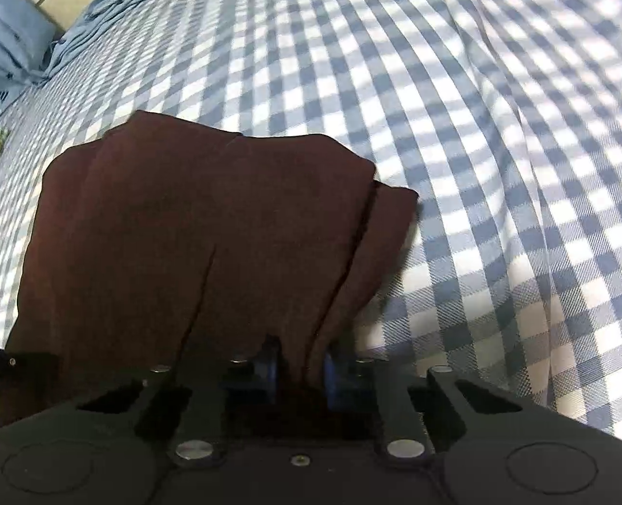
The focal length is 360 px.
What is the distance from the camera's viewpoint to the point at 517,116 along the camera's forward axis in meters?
0.19

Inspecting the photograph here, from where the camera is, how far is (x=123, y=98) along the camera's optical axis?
0.44 meters

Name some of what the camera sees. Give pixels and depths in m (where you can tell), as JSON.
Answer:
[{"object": "checked sheet", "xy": [513, 169], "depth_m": 0.173}, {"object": "garment", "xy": [200, 226]}]

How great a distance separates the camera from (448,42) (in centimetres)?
26.2

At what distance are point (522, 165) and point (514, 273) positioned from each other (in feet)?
0.21

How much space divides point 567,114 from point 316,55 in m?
0.23

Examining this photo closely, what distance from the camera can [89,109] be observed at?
1.590ft

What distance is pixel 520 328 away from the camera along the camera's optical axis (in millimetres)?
142

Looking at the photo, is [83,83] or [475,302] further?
[83,83]

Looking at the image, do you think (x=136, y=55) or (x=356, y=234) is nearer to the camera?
(x=356, y=234)

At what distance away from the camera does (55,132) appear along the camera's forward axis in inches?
20.50

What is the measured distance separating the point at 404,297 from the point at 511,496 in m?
0.15

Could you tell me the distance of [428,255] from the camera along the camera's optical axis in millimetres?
191

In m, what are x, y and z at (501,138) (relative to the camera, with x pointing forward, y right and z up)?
(0.188, 0.115, 0.069)

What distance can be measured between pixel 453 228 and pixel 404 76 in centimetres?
14.5

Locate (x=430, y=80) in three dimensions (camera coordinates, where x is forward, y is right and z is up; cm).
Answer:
(24.8, 9.3, 13.4)

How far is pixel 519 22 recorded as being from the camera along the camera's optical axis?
24.7cm

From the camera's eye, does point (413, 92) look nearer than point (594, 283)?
No
